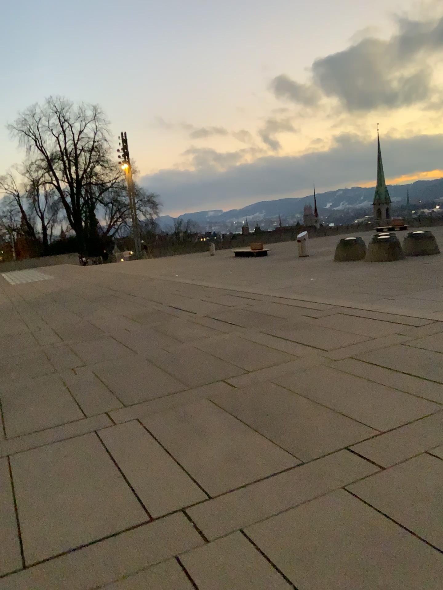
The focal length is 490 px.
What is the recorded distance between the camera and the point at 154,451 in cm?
390

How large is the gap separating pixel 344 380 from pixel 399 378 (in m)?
0.53

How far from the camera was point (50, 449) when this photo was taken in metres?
4.13

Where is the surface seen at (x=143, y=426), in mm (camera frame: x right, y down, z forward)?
(-698, 1244, 4426)

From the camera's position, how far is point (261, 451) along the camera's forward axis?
12.2 feet

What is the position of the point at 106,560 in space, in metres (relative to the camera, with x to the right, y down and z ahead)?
(-0.62, 1.48, 2.68)

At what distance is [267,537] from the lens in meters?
2.70

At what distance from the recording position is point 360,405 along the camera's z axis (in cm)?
432

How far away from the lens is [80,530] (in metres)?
2.97

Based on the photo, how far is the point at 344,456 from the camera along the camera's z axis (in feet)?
11.5

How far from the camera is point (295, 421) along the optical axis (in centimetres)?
417

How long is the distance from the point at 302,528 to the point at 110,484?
1.43m

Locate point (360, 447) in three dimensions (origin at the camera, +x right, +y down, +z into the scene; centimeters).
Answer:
(102, 116, 359)

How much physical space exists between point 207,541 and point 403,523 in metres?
1.08

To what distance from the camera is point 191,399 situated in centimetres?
497
